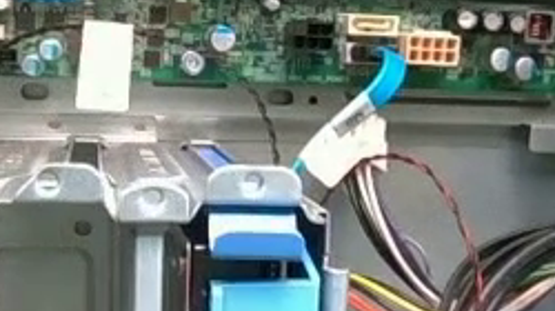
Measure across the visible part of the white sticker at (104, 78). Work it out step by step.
True size ≈ 2.3 cm
Edges: (102, 109), (108, 23)
Size in pixels = √((108 - 102)² + (109 - 23)²) = 86 px
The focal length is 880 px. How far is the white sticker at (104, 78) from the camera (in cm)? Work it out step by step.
Depth = focal length × true size / size in pixels = 880 × 2.3 / 86 = 23.5 cm
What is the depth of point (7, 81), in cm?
29.2
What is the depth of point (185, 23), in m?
0.286
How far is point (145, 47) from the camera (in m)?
0.288
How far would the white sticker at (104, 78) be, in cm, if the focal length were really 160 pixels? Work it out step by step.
Depth = focal length × true size / size in pixels = 160 × 2.3 / 86 = 4.3 cm
